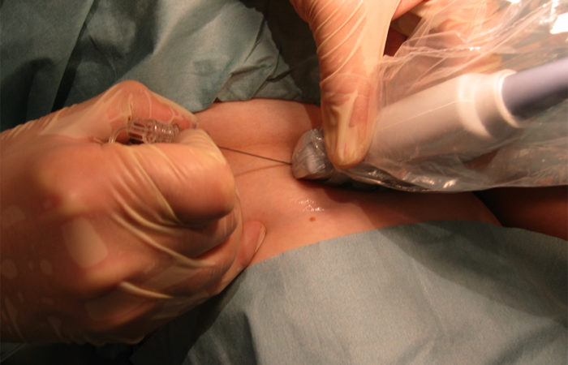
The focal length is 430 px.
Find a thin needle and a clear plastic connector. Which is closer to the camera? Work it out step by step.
Thin needle: pixel (255, 156), depth ≈ 21.9 cm
Clear plastic connector: pixel (147, 131), depth ≈ 17.6 cm
Compare the depths: 17.6 < 21.9
Closer to the camera: clear plastic connector
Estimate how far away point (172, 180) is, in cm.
14.7
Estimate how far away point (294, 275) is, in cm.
18.6
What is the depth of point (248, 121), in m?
0.22
